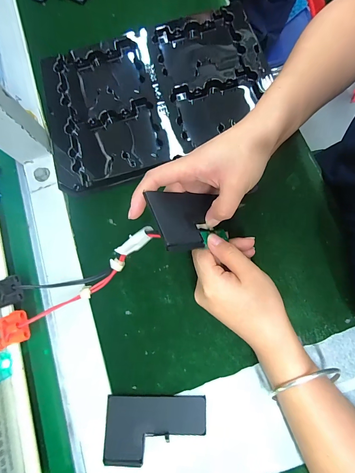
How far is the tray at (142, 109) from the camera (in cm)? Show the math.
Endpoints: (48, 129), (267, 66)
Physical span ≈ 30.0 cm
Span in the image = √((267 - 48)² + (129 - 66)²) = 228 px
Focal length ≈ 260 px
Distance from the camera = focal length · physical span / span in the image = 260 · 30.0 / 228 = 34.2 cm
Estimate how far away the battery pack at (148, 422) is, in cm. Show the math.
Endpoints: (104, 431), (206, 431)
Physical span ≈ 9.9 cm
Span in the image = 206 - 104 = 102 px
Distance from the camera = focal length · physical span / span in the image = 260 · 9.9 / 102 = 25.2 cm
